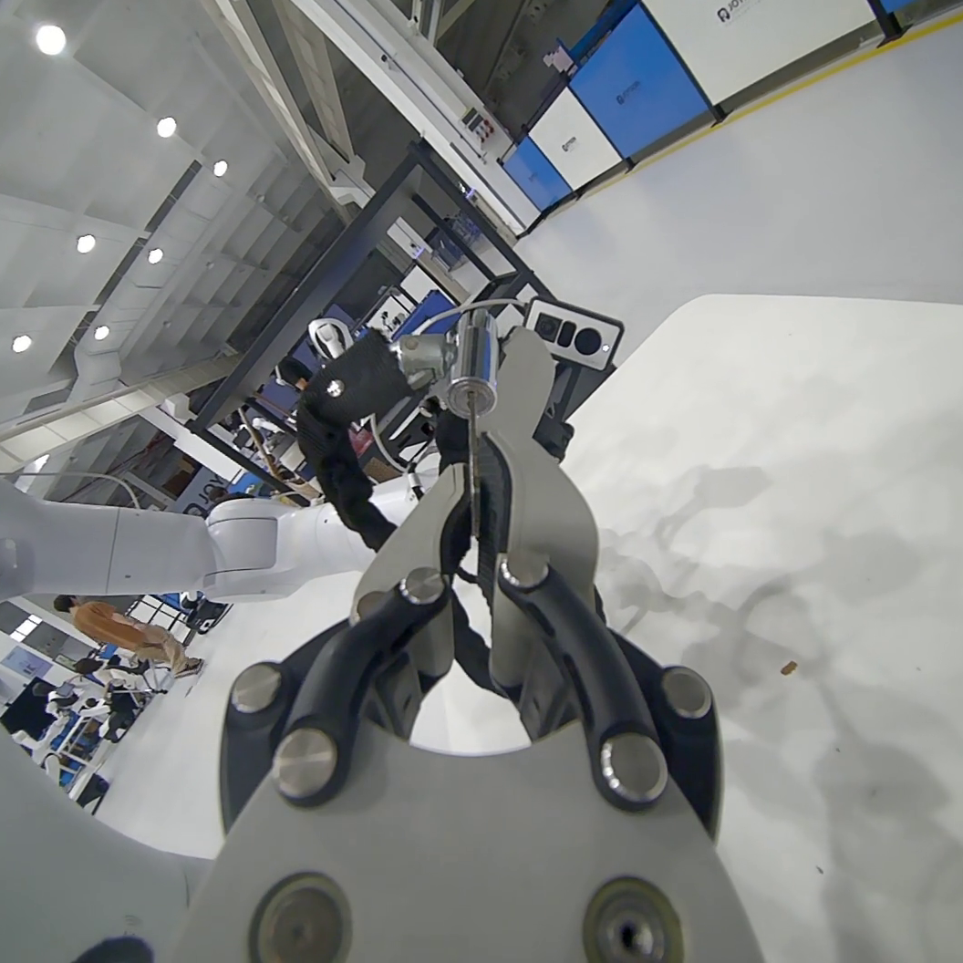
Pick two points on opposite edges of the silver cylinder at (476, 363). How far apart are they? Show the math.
True size ~ 1.6 cm
Endpoints: (453, 362), (498, 364)
Size in the image = sqrt((498 - 453)**2 + (364 - 362)**2) = 45 px
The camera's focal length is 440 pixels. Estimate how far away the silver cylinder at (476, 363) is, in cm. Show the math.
Distance from the camera = focal length * true size / size in the image = 440 * 1.6 / 45 = 15.6 cm
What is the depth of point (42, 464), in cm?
523.9
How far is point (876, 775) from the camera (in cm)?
20.2
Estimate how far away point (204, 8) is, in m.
3.39
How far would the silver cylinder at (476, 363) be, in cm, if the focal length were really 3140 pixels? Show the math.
Distance from the camera = focal length * true size / size in the image = 3140 * 1.6 / 45 = 111.6 cm
